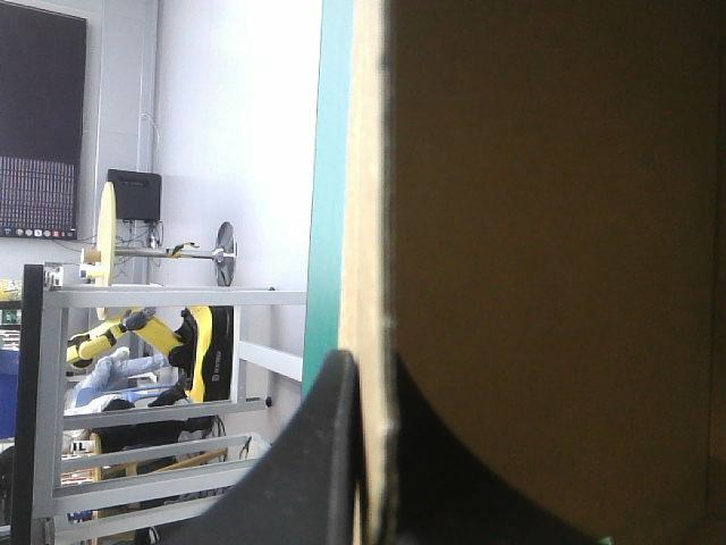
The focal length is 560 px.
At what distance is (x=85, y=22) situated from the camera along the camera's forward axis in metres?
4.163

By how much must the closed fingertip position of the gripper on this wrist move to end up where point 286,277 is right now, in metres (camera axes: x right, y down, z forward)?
(-0.312, 0.111, 2.293)

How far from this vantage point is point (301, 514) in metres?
0.063

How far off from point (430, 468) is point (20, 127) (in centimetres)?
464.9

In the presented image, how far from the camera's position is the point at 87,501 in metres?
1.225

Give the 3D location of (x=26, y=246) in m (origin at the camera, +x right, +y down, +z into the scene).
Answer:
(-2.331, 0.017, 3.984)

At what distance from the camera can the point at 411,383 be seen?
0.100m

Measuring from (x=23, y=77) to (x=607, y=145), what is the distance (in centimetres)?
466.2

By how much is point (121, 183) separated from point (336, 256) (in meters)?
3.855

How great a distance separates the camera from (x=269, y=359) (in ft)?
7.108

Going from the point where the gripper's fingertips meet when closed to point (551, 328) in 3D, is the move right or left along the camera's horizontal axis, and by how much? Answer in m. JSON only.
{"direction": "right", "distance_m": 0.058}

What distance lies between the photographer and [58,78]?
4076 millimetres

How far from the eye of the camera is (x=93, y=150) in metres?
4.144

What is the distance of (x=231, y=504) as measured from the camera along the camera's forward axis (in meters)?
0.067

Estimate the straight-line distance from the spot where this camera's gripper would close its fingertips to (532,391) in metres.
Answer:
0.073

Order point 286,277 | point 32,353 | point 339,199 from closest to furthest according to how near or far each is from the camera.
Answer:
point 339,199
point 32,353
point 286,277

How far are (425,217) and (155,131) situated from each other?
4.593m

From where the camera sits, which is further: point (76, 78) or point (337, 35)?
point (76, 78)

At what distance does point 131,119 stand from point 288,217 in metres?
2.471

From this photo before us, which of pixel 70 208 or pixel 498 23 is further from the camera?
pixel 70 208

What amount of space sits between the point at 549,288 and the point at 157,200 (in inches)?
165.82

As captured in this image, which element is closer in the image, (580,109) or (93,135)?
(580,109)

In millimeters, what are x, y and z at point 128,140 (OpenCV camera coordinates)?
(-1734, -789, 4267)

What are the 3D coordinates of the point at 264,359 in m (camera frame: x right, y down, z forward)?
(-0.367, 0.451, 2.202)

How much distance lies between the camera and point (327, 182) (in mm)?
573

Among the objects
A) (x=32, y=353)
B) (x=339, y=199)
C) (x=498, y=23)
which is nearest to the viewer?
(x=498, y=23)

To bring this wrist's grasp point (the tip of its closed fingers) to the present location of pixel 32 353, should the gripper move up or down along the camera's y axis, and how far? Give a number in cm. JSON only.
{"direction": "down", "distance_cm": 17.4}
